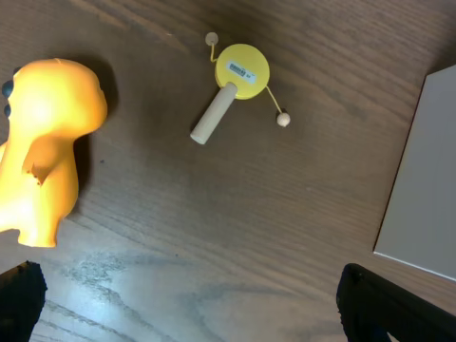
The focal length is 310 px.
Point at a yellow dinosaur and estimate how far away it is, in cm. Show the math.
Position in the image: (56, 108)
Opposite edges: (0, 231), (76, 63)
Span in the image = sqrt((76 - 0)^2 + (231 - 63)^2) = 184 px
Actual span: about 13.0 cm
Depth = focal length * actual span / span in the image = 310 * 13.0 / 184 = 21.9 cm
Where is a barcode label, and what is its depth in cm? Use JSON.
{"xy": [234, 66], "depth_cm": 27.5}
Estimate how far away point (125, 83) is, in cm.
27.6
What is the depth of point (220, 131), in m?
0.284
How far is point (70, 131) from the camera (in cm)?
22.5
